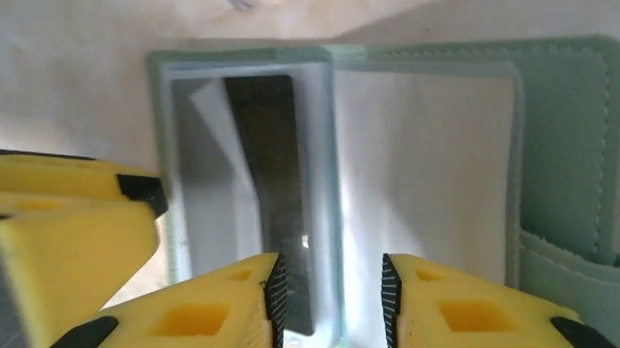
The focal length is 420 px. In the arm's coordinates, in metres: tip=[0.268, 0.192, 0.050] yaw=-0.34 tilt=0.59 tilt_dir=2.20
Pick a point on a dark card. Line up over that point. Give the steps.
Dark card: pixel (271, 177)
Going straight down, the gripper lands at: (377, 234)
Error right in the picture ≈ -0.036 m
Error up in the picture ≈ 0.012 m
Picture right, in the arm's axes = (cos(yaw), sin(yaw)) = (cos(-0.34), sin(-0.34)) = (0.943, -0.333)
Picture up, in the arm's axes = (-sin(yaw), cos(yaw)) = (0.333, 0.943)
Move = error right × picture right + error up × picture up = -0.036 × (0.943, -0.333) + 0.012 × (0.333, 0.943) = (-0.030, 0.023) m
Target = tip + move = (0.268, 0.192) + (-0.030, 0.023) = (0.238, 0.215) m
Distance to move = √((-0.030)² + 0.023²) = 0.038 m
Already lined up (within 0.02 m)? 0.038 ≥ 0.02, so no
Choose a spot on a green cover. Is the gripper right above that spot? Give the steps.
Green cover: pixel (564, 146)
Going straight down, the gripper lands at: (377, 234)
Error right in the picture ≈ 0.043 m
Error up in the picture ≈ 0.031 m
Picture right, in the arm's axes = (cos(yaw), sin(yaw)) = (cos(-0.34), sin(-0.34)) = (0.943, -0.333)
Picture up, in the arm's axes = (-sin(yaw), cos(yaw)) = (0.333, 0.943)
Move = error right × picture right + error up × picture up = 0.043 × (0.943, -0.333) + 0.031 × (0.333, 0.943) = (0.051, 0.015) m
Target = tip + move = (0.268, 0.192) + (0.051, 0.015) = (0.319, 0.207) m
Distance to move = √(0.051² + 0.015²) = 0.053 m
Lined up (within 0.02 m)? 0.053 ≥ 0.02, so no
